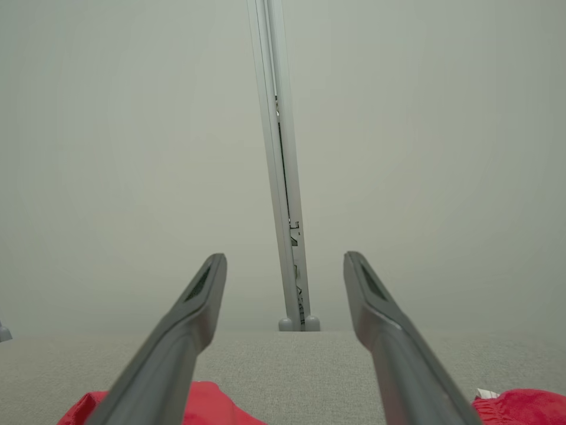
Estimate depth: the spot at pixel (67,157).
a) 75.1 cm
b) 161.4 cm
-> a)
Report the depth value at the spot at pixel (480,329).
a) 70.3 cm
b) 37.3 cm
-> a)
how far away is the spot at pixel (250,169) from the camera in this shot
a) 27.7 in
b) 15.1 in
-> a)
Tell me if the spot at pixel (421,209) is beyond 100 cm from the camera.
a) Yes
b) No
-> b)
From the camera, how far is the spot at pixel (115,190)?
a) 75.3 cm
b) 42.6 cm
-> a)
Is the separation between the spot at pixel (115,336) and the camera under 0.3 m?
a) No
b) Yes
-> a)
